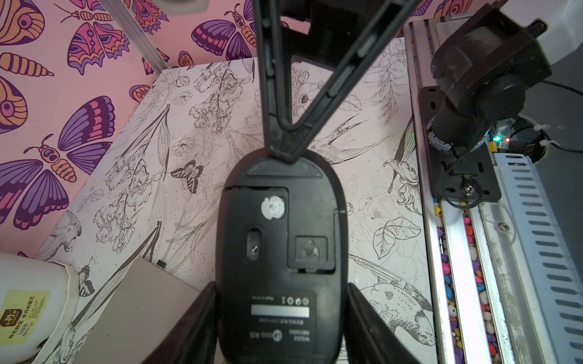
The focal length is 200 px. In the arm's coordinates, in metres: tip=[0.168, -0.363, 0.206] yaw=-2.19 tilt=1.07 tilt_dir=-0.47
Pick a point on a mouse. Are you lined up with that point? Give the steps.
Mouse: pixel (280, 220)
Spot straight below the gripper: (282, 293)
Error right in the picture ≈ 0.005 m
Error up in the picture ≈ 0.023 m
Picture right, in the arm's axes = (cos(yaw), sin(yaw)) = (cos(-2.19), sin(-2.19)) = (-0.580, -0.814)
Picture up, in the arm's axes = (-sin(yaw), cos(yaw)) = (0.814, -0.580)
Move = error right * picture right + error up * picture up = 0.005 * (-0.580, -0.814) + 0.023 * (0.814, -0.580) = (0.016, -0.017) m
New position = tip + move = (0.168, -0.363) + (0.016, -0.017) = (0.184, -0.380) m
Distance to move = sqrt(0.016^2 + (-0.017)^2) = 0.023 m
Lined up (within 0.02 m)? 0.023 >= 0.02, so no
